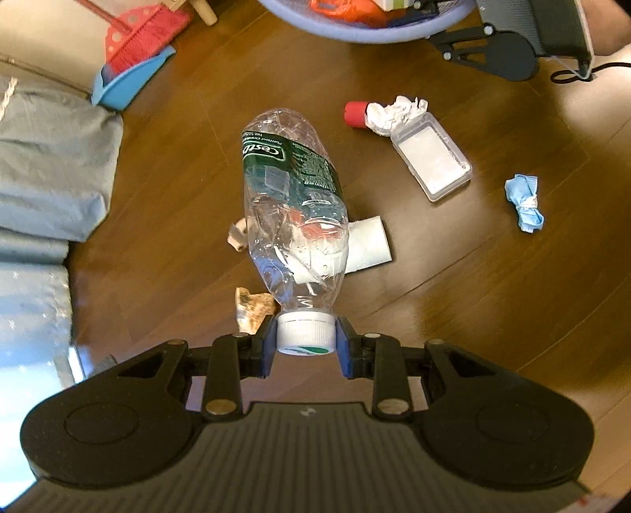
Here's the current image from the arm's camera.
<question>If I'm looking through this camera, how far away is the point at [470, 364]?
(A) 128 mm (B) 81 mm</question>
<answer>B</answer>
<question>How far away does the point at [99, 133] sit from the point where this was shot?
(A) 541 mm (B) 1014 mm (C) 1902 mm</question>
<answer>A</answer>
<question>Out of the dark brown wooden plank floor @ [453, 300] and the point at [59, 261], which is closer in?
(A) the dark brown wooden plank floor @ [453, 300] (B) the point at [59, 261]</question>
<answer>A</answer>
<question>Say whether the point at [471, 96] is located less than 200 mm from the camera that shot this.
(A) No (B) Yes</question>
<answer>A</answer>
